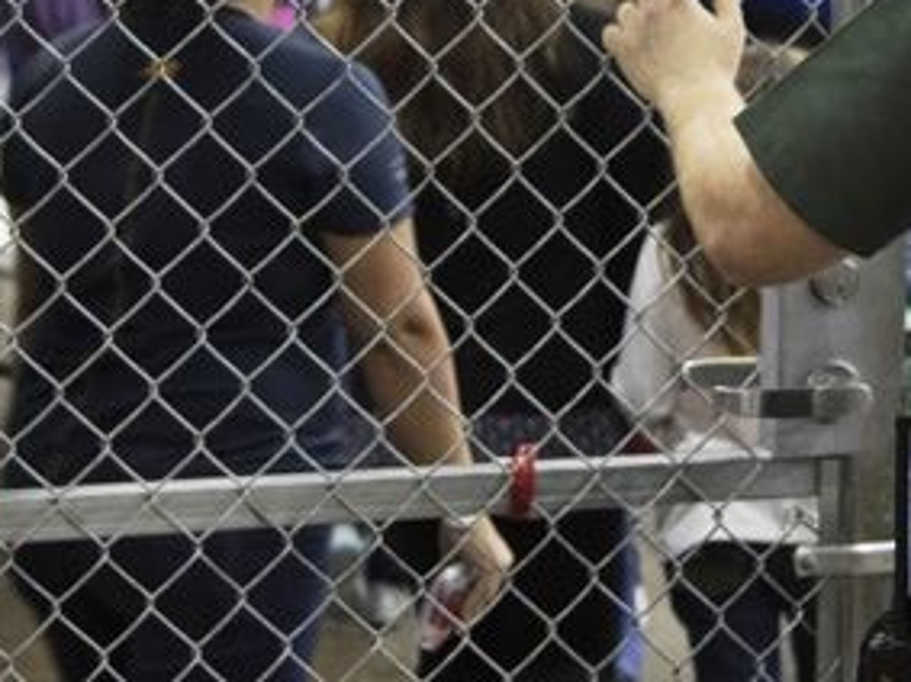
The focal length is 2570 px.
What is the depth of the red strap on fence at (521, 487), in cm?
223.8
